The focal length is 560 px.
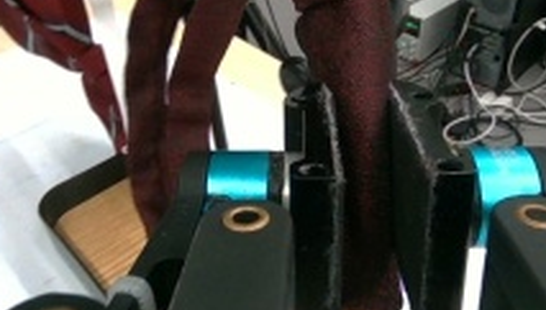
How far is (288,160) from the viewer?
0.283 ft

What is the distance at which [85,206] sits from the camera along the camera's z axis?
349 millimetres

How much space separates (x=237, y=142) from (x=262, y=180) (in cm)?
32.7

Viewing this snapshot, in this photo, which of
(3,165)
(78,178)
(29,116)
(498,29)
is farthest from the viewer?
(498,29)

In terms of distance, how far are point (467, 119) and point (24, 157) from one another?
1.222 m

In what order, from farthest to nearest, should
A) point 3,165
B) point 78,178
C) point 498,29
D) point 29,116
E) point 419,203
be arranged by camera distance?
1. point 498,29
2. point 29,116
3. point 3,165
4. point 78,178
5. point 419,203

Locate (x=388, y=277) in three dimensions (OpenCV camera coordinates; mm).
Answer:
(20, 21, 95)

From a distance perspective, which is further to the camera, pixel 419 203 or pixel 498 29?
pixel 498 29

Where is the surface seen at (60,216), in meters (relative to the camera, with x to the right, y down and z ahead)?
(-0.126, 0.036, 0.341)

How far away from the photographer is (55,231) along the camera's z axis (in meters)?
0.315

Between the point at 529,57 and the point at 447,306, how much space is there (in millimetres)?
1640

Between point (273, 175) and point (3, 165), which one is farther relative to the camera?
point (3, 165)

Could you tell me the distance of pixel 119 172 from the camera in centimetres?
36.0

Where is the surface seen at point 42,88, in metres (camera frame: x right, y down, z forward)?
(-0.192, -0.056, 0.470)

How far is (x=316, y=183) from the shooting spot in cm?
7.9

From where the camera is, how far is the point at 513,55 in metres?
1.460

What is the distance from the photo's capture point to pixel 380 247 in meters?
0.095

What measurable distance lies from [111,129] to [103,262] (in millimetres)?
86

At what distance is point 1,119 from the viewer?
1.443 feet

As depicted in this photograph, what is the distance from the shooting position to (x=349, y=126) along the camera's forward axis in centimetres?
9.4

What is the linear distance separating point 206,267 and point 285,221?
0.039ft

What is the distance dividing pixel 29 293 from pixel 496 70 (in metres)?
1.426

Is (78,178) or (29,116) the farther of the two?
(29,116)
